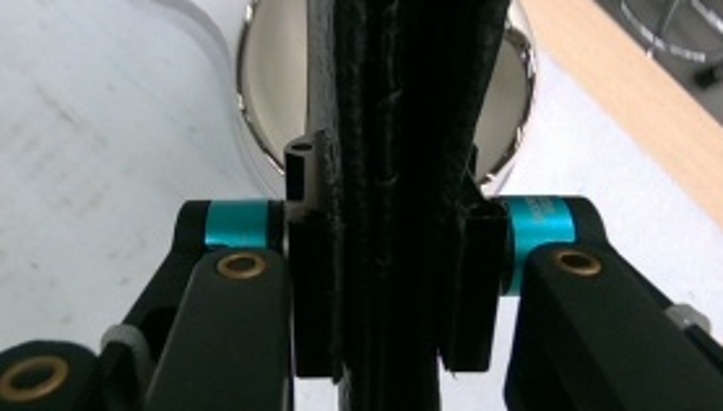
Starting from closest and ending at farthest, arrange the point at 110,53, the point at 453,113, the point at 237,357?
the point at 237,357, the point at 453,113, the point at 110,53

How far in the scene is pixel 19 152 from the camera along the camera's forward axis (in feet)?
0.928

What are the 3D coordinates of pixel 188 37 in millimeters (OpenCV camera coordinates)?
(-99, -96, 317)

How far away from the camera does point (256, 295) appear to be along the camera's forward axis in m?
0.070

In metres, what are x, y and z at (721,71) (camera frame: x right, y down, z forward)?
(0.750, -0.280, 1.218)

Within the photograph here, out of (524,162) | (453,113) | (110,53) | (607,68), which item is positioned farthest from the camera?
(607,68)

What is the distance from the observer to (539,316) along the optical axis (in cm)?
7.5

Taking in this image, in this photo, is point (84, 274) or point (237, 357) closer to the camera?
point (237, 357)

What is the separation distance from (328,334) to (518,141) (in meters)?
0.172

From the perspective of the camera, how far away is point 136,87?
0.304 meters

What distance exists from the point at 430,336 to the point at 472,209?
0.021 meters

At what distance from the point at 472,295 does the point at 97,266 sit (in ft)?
0.800

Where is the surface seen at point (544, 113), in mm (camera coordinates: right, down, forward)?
(114, -58, 360)

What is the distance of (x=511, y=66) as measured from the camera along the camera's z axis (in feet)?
0.787

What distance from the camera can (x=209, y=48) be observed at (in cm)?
31.9

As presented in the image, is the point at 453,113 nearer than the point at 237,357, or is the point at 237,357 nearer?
the point at 237,357

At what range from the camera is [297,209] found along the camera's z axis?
0.092 meters

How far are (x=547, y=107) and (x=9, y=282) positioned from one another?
0.321 m

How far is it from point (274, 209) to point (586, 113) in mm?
319

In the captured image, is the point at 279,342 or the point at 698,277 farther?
the point at 698,277

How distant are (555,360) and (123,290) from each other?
25.6 cm

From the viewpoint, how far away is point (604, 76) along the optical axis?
1.271 ft

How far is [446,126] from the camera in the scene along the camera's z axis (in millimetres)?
81
